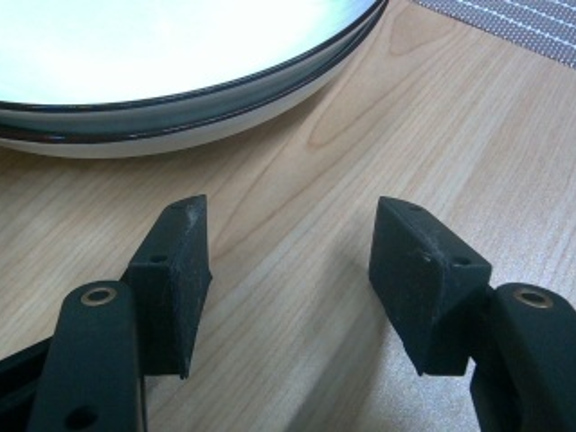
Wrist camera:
Please report the distance between the lens and the large white plate seen at [117, 62]. A rough figure will do. ~5 inches
Need the closer of point [546, 245] and point [256, 371] to the camera. Point [256, 371]
how far point [105, 207] from the large white plate seen at [117, 62]
A rough figure will do. ~2 inches
For point [299, 270] and point [148, 54], whose distance to the camera is larger? Point [148, 54]
